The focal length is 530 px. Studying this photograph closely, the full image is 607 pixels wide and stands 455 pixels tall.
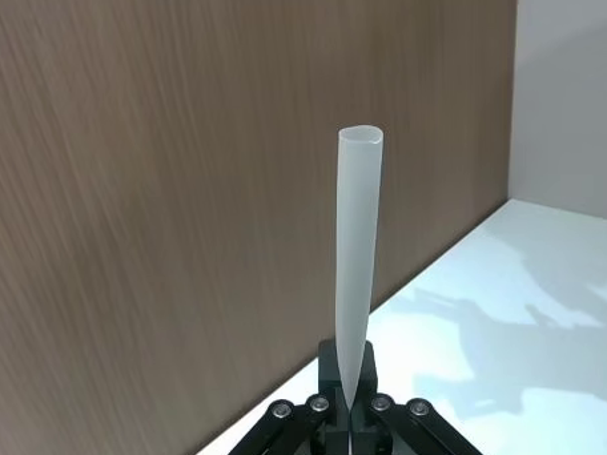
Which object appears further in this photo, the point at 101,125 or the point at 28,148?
the point at 101,125

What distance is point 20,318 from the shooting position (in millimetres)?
298

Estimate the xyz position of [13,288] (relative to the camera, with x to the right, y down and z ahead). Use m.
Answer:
(-0.159, 0.033, 0.292)

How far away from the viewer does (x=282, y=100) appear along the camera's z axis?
400 mm

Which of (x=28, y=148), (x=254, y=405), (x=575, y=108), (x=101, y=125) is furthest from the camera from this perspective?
(x=575, y=108)

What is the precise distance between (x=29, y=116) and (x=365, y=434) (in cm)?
23.8

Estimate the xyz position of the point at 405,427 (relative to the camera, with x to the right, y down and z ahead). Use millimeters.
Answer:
(27, 54, 137)

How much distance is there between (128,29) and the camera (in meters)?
0.304

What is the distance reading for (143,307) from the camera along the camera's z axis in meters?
0.356

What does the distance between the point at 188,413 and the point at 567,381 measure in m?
0.321

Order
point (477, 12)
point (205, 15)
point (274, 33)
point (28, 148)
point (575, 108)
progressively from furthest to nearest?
point (575, 108), point (477, 12), point (274, 33), point (205, 15), point (28, 148)

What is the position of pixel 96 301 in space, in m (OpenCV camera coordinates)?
(-0.129, 0.046, 0.330)

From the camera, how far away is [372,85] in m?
0.471

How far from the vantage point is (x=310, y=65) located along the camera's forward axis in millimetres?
411

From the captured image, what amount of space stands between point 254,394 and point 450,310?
0.225m

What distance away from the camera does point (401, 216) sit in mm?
565

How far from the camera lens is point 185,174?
13.98 inches

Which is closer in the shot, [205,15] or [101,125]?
[101,125]

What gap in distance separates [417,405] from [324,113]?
0.327 meters

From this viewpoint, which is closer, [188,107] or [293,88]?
[188,107]

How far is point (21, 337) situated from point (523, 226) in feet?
1.968

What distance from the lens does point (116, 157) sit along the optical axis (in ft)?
1.043

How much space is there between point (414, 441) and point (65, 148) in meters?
0.248
